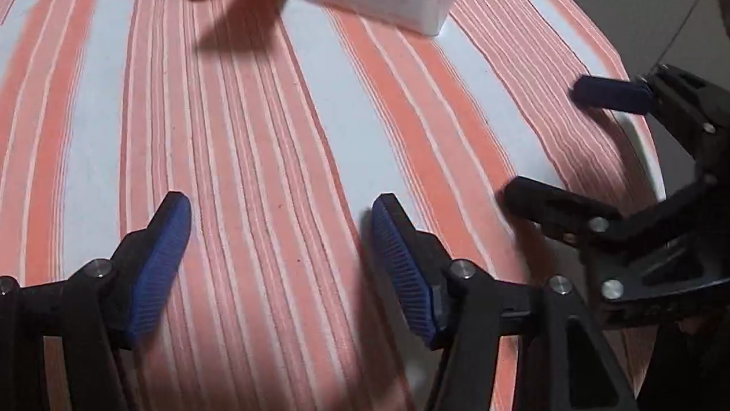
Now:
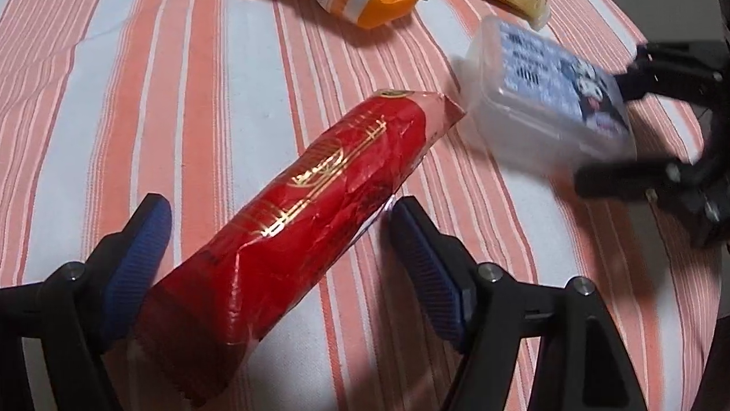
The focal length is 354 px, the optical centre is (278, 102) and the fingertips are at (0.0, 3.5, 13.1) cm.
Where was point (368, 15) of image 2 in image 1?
out of view
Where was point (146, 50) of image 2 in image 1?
[40, 26]
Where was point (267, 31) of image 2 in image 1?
[126, 0]
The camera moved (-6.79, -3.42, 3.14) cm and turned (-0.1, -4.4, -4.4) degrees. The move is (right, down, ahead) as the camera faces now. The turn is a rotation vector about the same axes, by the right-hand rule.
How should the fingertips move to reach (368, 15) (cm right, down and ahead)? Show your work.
Same point in image 1: out of view, so can't triangulate
Depth ≈ 15.3 cm
Right of the camera ≈ 4.1 cm
Down from the camera ≈ -3.9 cm
Offset = (right, down, depth) − fingertips = (4.1, -3.9, 15.3) − (0.0, 3.5, 13.1) = (4.1, -7.4, 2.2) cm
Is that point where the fingertips would close? no
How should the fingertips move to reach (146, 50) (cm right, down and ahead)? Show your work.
Same point in image 1: (40, 26)
Lens distortion: too large to triangulate
Depth ≈ 16.5 cm
Right of the camera ≈ -6.5 cm
Down from the camera ≈ -2.5 cm
Offset = (right, down, depth) − fingertips = (-6.5, -2.5, 16.5) − (0.0, 3.5, 13.1) = (-6.5, -6.0, 3.4) cm
Is that point where the fingertips would close? no
